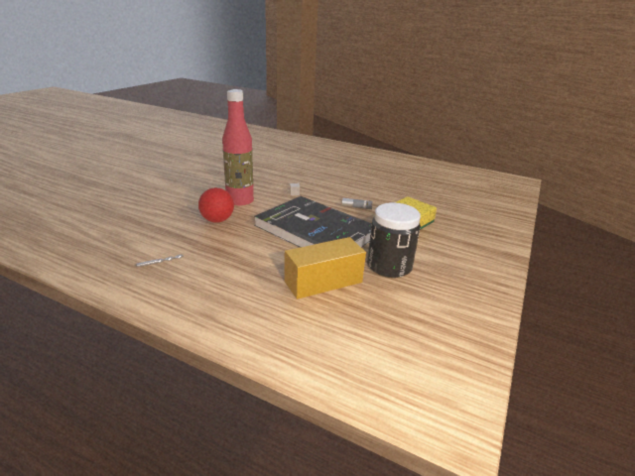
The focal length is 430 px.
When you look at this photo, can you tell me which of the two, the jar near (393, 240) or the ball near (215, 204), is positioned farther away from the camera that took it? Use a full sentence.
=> Of the jar near (393, 240) and the ball near (215, 204), the one with the larger depth is the ball.
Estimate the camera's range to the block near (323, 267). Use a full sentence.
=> From the viewpoint of this photo, the block near (323, 267) is 639 mm away.
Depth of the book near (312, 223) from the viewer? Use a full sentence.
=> The book near (312, 223) has a depth from the camera of 817 mm.
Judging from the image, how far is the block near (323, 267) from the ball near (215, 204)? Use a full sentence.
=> The block near (323, 267) and the ball near (215, 204) are 280 mm apart.
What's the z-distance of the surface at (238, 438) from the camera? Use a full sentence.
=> Relative to the camera, the surface at (238, 438) sits at a depth of 1283 mm.
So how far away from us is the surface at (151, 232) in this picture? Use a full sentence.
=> The distance from the camera to the surface at (151, 232) is 802 mm.
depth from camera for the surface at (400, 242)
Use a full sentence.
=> The range from the camera to the surface at (400, 242) is 667 mm.
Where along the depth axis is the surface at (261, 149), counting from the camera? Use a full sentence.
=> In camera coordinates, the surface at (261, 149) has a depth of 1258 mm.
